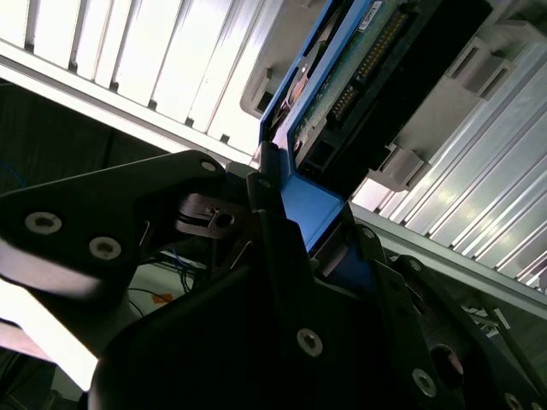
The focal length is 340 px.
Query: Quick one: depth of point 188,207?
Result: 11cm
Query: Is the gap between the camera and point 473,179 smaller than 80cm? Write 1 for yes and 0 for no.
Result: 1
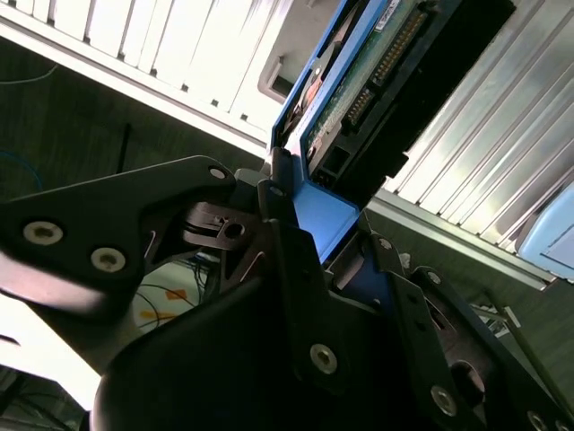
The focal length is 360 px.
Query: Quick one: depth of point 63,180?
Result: 144cm
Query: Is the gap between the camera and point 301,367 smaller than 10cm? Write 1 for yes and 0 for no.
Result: 1
